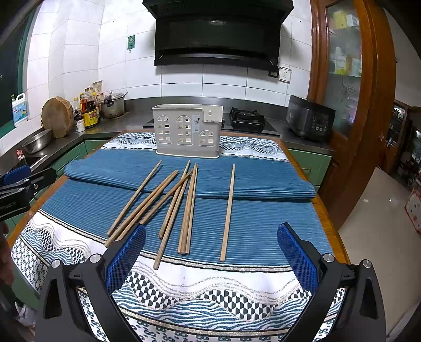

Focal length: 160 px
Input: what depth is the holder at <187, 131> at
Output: 42.1 centimeters
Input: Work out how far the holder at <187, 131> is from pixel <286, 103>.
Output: 104.9 centimeters
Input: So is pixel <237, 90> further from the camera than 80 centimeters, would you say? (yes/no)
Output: yes
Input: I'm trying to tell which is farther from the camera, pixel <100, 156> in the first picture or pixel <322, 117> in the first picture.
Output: pixel <322, 117> in the first picture
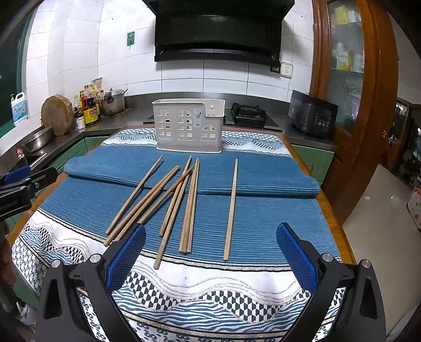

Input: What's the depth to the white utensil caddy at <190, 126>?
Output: 40.7 centimeters
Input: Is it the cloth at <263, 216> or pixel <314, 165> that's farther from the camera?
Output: pixel <314, 165>
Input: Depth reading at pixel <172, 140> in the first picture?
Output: 43.9 centimeters
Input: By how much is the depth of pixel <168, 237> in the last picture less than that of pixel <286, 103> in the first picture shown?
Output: 84.6 centimeters
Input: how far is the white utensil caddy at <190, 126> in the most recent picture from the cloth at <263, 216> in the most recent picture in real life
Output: 28.5 centimeters
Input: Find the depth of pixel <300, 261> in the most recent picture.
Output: 7.0 centimeters
